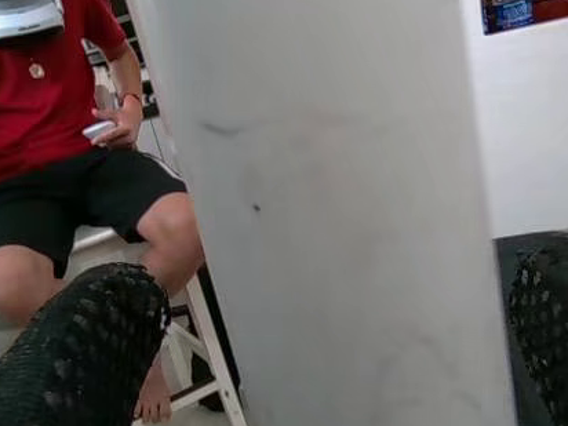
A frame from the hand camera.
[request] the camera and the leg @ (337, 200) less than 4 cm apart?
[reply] nope
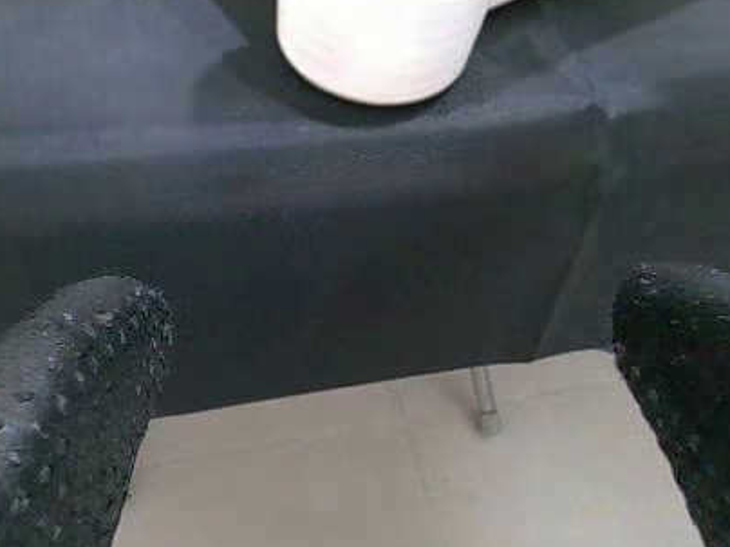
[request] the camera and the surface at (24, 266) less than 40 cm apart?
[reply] yep
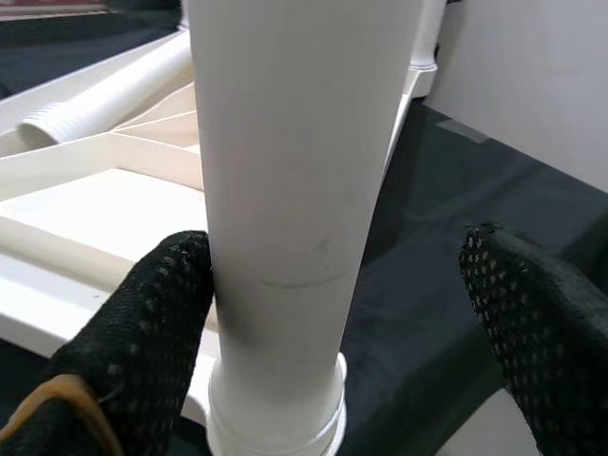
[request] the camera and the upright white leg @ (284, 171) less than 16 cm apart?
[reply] yep
